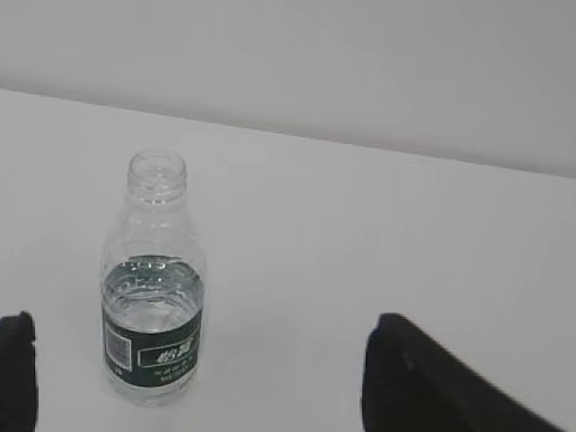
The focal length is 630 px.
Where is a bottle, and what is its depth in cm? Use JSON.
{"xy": [153, 266], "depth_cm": 33.6}
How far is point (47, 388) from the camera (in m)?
0.407
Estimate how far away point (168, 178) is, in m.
0.316
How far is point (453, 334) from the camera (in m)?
0.462
